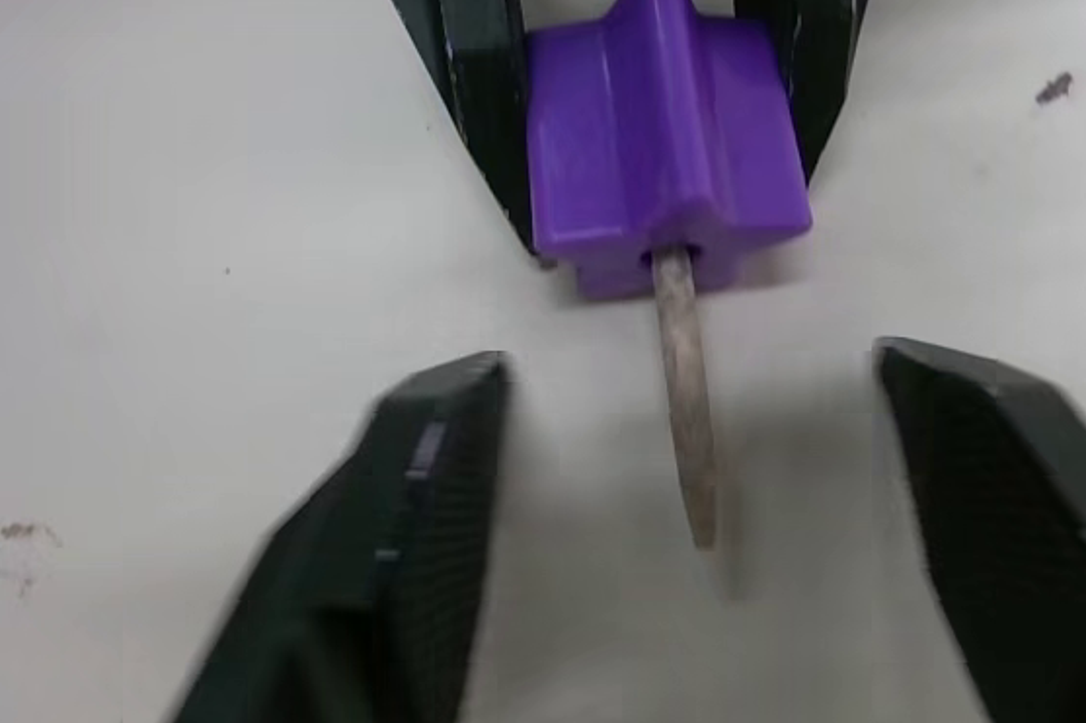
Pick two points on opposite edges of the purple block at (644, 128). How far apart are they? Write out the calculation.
Real size ≈ 3.2 cm
Edge pixels: (530, 139), (790, 116)
Size in pixels = √((790 − 530)² + (139 − 116)²) = 261 px
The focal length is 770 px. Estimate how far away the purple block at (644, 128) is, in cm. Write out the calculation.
Depth = focal length × real size ÷ size in pixels = 770 × 3.2 ÷ 261 = 9.4 cm
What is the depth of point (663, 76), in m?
0.087
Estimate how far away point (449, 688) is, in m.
0.075
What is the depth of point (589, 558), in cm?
9.6
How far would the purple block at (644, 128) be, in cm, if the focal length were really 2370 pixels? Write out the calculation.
Depth = focal length × real size ÷ size in pixels = 2370 × 3.2 ÷ 261 = 29.1 cm
